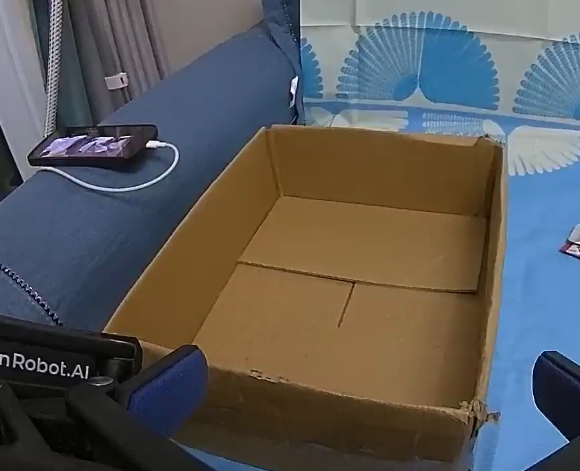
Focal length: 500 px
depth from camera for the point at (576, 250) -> That's 0.518 meters.
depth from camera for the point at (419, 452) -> That's 0.308 meters.
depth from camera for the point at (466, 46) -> That's 0.724 meters.
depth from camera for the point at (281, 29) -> That's 0.825 meters.
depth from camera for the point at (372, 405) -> That's 0.292 meters.
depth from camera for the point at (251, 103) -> That's 0.729 meters.
